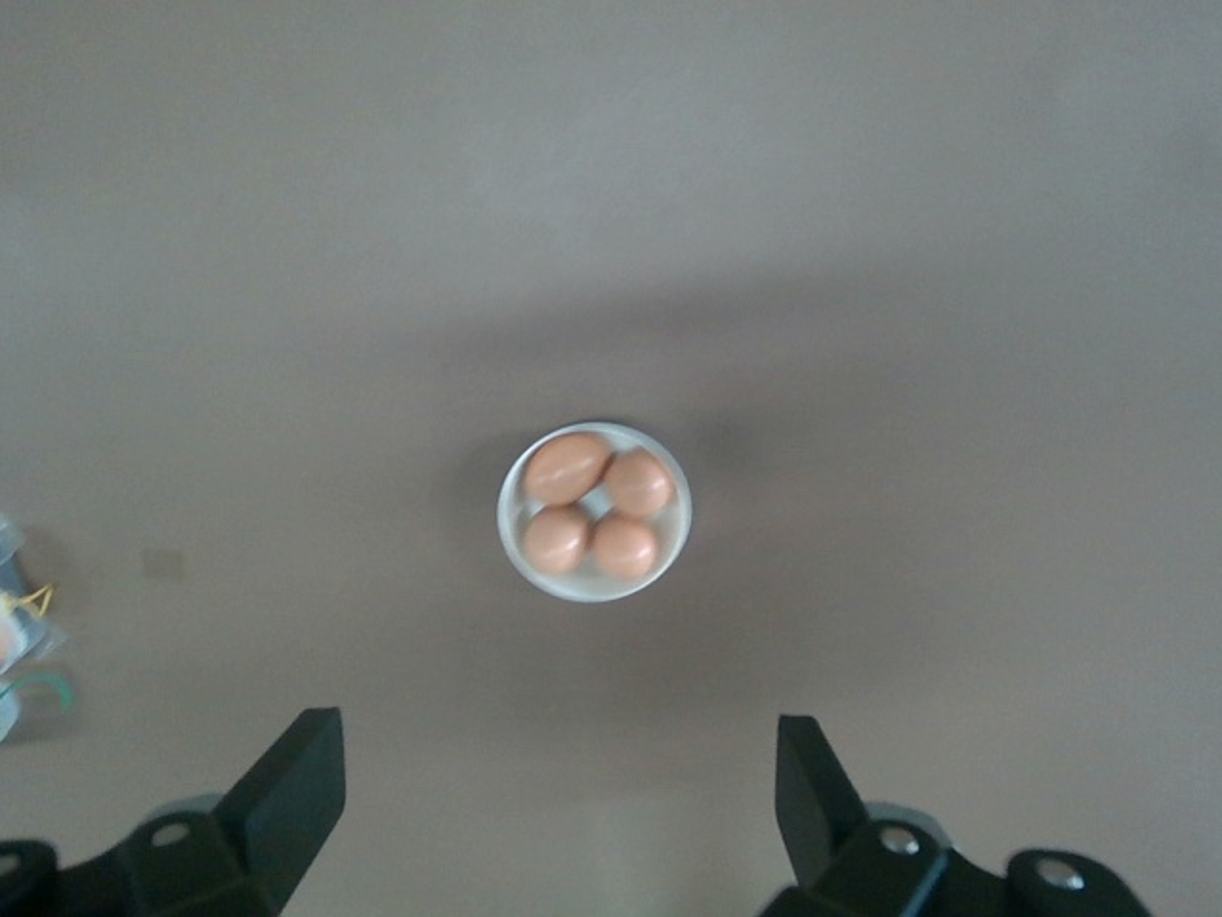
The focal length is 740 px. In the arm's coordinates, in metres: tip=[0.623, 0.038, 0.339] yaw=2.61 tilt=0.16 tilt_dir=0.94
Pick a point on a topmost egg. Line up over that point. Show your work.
Topmost egg: at (566, 467)
Where the gripper would land: (602, 409)
Error right in the image: about -0.023 m
Error up in the image: about -0.028 m
Image right, in the arm's axes = (cos(yaw), sin(yaw)) = (cos(2.61), sin(2.61)) = (-0.862, 0.507)
Image up, in the arm's axes = (-sin(yaw), cos(yaw)) = (-0.507, -0.862)
Move = error right * image right + error up * image up = -0.023 * (-0.862, 0.507) + (-0.028) * (-0.507, -0.862) = (0.034, 0.012) m
New position = tip + move = (0.623, 0.038) + (0.034, 0.012) = (0.657, 0.050) m
Length of the move = sqrt(0.034^2 + 0.012^2) = 0.036 m
Lined up to begin with (within 0.02 m)? 0.036 >= 0.02, so no
